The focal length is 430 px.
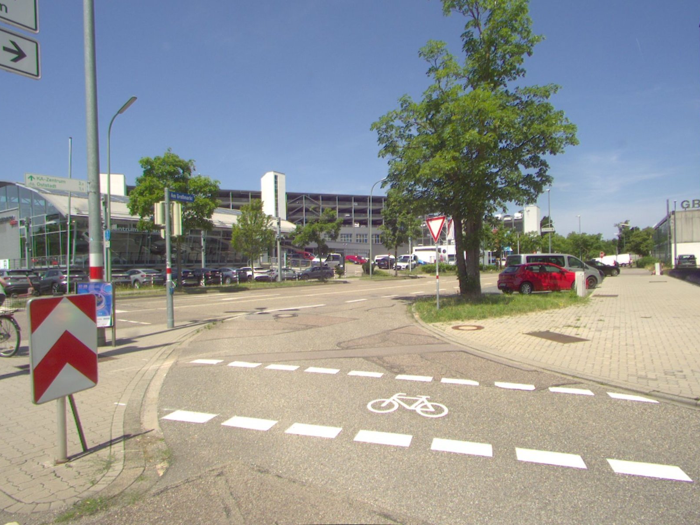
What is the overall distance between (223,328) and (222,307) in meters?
5.75

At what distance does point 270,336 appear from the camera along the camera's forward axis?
970cm

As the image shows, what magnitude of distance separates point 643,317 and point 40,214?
172ft

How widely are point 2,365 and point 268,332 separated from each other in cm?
493

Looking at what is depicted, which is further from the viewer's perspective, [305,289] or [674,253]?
[674,253]

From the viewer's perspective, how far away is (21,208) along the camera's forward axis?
155ft

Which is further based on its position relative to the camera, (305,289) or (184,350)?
(305,289)

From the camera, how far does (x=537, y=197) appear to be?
16727 mm

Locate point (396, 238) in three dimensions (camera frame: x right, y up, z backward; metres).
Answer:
(4.84, 2.43, -44.72)

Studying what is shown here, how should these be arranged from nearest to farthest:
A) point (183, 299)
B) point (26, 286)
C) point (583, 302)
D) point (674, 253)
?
point (583, 302) → point (183, 299) → point (26, 286) → point (674, 253)

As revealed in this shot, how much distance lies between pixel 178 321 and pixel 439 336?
7575 mm

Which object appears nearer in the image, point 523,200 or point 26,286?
point 523,200

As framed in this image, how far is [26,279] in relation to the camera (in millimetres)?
24133

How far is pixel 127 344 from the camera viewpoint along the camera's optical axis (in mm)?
8757

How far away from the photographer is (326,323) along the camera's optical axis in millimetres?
11886

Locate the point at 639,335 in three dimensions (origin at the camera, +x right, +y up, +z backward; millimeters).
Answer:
(5975, -1448, -8860)

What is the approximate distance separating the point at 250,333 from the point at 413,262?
171ft

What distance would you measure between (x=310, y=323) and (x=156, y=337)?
402 centimetres

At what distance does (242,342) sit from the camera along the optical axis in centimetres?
885

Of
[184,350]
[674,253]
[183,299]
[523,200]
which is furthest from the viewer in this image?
[674,253]

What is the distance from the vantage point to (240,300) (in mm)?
20262

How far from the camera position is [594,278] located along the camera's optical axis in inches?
903

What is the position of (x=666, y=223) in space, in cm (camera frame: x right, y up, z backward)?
(4778, 568, -6506)
